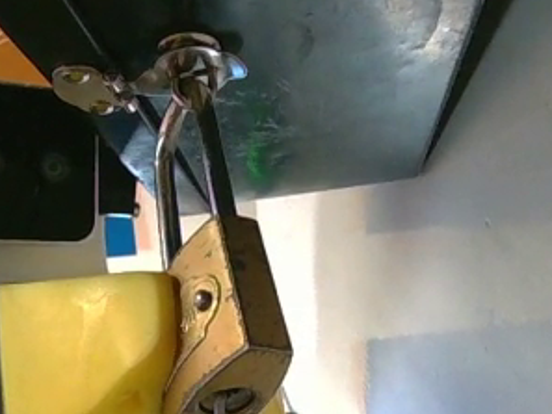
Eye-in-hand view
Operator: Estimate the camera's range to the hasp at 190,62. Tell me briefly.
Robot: About 14.3 cm.
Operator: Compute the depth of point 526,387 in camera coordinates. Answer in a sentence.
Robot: The camera is 18.5 cm from point 526,387.
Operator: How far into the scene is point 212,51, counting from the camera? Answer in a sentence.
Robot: Point 212,51 sits about 14.3 cm away.
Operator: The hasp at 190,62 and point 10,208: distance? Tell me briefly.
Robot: Approximately 7.7 cm.
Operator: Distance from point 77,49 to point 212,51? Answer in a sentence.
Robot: That's roughly 2.6 cm.
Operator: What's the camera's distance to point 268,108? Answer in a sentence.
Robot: I'd estimate 17.9 cm.
